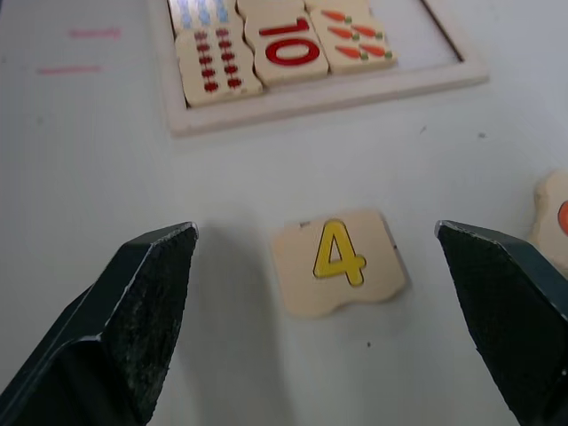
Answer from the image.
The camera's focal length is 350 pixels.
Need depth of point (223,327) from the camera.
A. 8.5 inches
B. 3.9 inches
B
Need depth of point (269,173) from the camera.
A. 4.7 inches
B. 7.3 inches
A
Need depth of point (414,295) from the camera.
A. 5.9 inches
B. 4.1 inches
B
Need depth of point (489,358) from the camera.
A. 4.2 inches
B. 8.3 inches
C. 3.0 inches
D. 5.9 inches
C
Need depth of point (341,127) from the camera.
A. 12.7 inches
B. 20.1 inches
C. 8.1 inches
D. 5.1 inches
D
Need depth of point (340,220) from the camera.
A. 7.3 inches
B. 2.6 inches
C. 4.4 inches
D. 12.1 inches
C
